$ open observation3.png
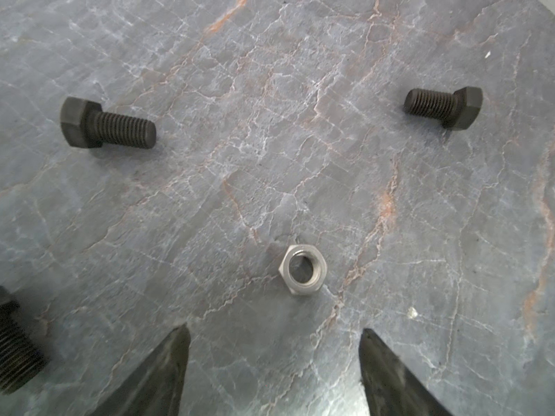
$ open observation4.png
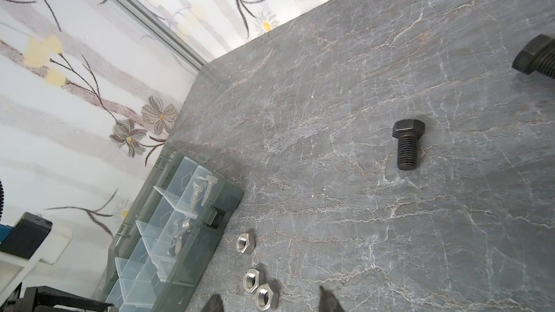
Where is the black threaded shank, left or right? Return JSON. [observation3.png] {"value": "left"}
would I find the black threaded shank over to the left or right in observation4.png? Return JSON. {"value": "right"}
